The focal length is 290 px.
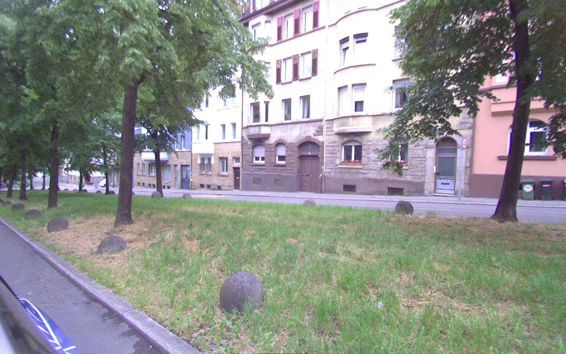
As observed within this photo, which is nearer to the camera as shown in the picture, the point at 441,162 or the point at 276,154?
the point at 441,162

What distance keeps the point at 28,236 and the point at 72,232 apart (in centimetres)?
139

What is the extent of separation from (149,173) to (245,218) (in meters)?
35.8

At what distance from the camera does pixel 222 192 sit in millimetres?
29018

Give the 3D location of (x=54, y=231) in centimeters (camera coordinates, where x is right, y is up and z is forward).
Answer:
(-612, -147, 804)

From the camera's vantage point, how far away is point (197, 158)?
3205 centimetres

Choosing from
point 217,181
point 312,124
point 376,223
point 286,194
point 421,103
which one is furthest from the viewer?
point 217,181

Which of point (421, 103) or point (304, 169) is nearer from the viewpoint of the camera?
point (421, 103)

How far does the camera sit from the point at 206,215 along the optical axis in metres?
9.67

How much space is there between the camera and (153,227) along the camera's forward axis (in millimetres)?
7474

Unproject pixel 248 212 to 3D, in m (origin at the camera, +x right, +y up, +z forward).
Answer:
(-0.99, -1.16, 9.64)

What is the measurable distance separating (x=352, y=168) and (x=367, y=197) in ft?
6.89

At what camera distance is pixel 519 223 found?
19.9ft

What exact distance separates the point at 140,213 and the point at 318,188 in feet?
45.6

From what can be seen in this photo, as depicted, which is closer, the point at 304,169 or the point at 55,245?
the point at 55,245

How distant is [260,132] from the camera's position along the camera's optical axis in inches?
974

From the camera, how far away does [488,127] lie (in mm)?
14553

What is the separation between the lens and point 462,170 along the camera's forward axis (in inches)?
603

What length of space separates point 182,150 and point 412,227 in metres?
32.0

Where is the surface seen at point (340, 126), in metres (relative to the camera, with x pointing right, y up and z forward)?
(4.16, 3.17, 19.62)

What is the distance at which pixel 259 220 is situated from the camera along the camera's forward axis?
26.5 ft

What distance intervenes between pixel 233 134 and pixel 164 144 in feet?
40.3

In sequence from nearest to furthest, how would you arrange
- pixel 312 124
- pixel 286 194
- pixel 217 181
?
pixel 312 124 → pixel 286 194 → pixel 217 181
